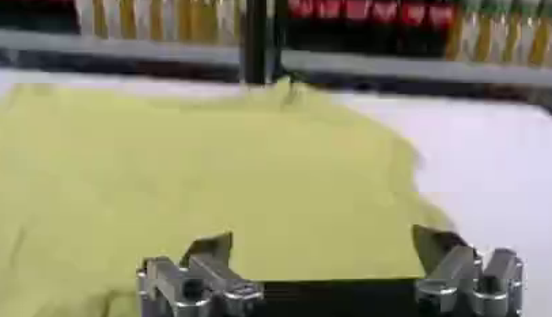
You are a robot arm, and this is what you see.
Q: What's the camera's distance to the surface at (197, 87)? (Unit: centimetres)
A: around 68.1 centimetres
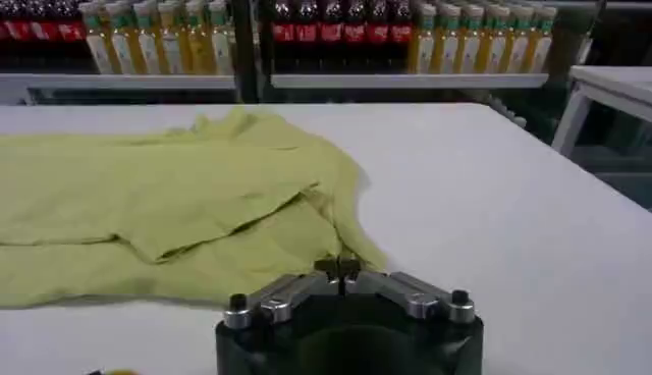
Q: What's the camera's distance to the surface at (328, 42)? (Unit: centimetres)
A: around 102.6 centimetres
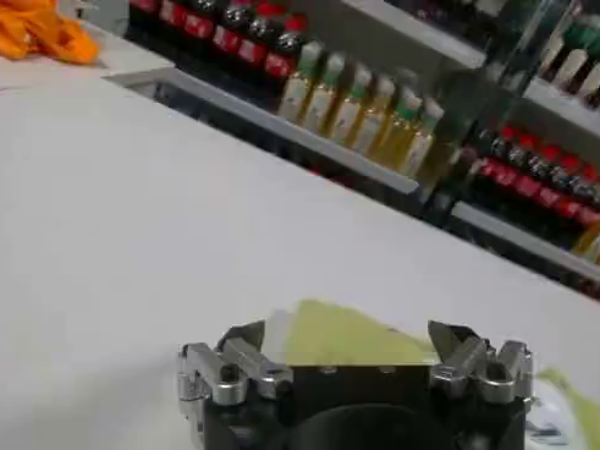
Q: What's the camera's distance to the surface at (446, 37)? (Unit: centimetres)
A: around 96.7 centimetres
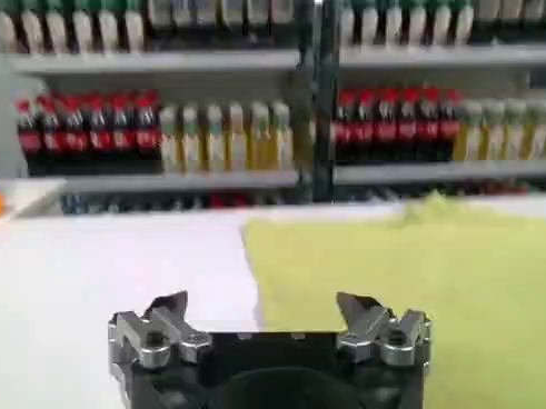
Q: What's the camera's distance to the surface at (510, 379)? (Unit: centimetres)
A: around 30.0 centimetres
